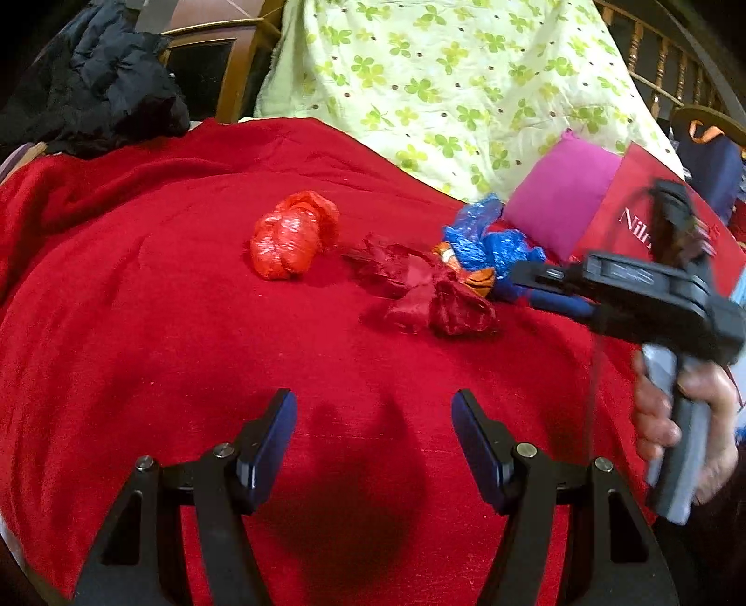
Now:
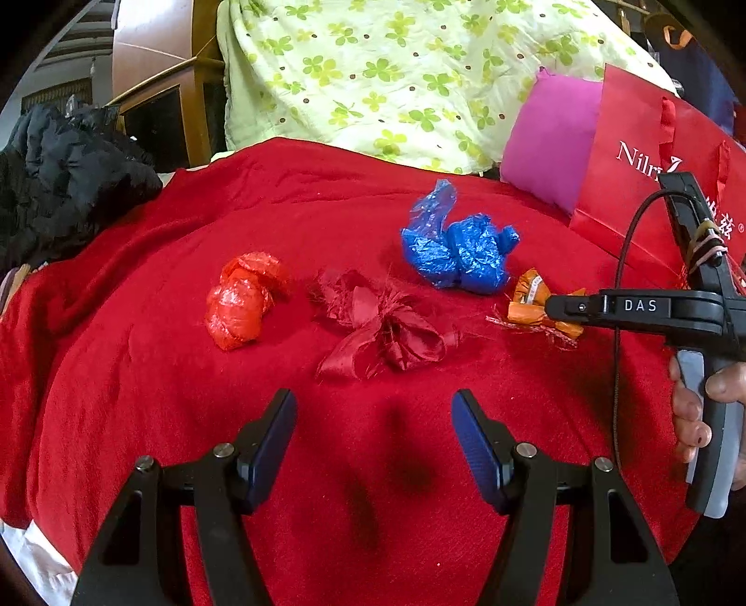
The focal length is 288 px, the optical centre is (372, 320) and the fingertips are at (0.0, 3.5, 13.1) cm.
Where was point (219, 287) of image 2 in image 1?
[277, 214]
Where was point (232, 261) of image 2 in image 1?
[301, 193]
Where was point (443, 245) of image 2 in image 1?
[481, 250]
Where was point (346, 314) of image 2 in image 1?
[397, 275]
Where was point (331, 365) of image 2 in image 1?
[402, 309]
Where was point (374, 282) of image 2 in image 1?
[426, 254]
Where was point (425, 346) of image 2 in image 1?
[469, 317]
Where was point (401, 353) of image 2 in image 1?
[448, 317]
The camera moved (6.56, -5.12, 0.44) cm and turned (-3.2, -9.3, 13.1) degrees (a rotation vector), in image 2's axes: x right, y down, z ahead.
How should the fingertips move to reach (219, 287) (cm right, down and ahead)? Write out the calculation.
In image 1: (277, 214)
Lens distortion: too large to triangulate
Depth by eye ~ 19.8 cm
Right of the camera ~ -11.8 cm
Down from the camera ~ -2.5 cm
From the fingertips = (right, down, depth) - fingertips = (-11.8, -2.5, 19.8) - (0.0, 3.5, 13.1) = (-11.8, -6.0, 6.7) cm
Would closing now pinch that exact spot? no
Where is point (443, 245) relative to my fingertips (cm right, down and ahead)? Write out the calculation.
In image 1: (481, 250)
Lens distortion: small
With the camera's turn undone = (481, 250) rotated by (3.2, 9.3, -13.1) degrees = (518, 196)
Parallax in x = 518 - 443 = 75 px
Pixels from centre = 518 - 372 = 146 px
Depth = (focal length * move right - pixels from centre * move ahead) / parallax = (288 * 6.56 - 146 * 0.44) / 75 = (1889.28 - 64.24) / 75 = 1825.04 / 75 = 24.3 cm
Right of the camera ~ 6.3 cm
Down from the camera ~ -6.6 cm
From the fingertips = (right, down, depth) - fingertips = (6.3, -6.6, 24.3) - (0.0, 3.5, 13.1) = (6.3, -10.1, 11.2) cm
Would closing now pinch that exact spot? no
